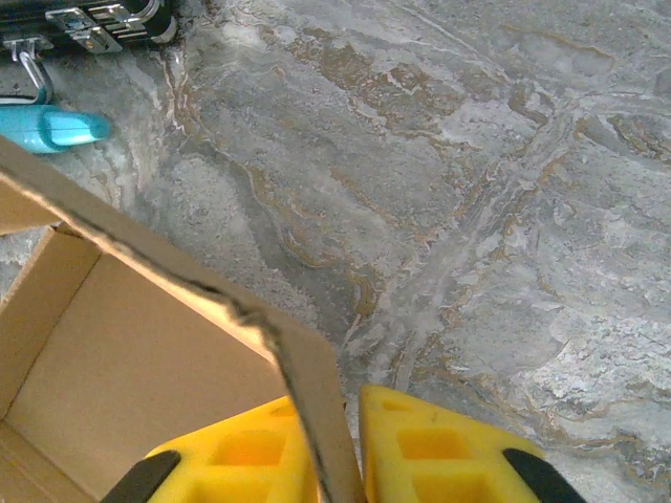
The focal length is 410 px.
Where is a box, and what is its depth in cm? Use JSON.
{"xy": [131, 348], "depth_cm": 26.3}
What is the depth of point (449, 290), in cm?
23.5
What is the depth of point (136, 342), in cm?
26.2
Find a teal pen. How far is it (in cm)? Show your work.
Position in the image: (40, 128)
Endpoints: (55, 106), (55, 152)
Apparent size = 152 - 106 = 46 px
True size ~ 3.1 cm
Distance from the camera = focal length * true size / apparent size = 410 * 3.1 / 46 = 27.6 cm
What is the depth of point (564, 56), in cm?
24.1
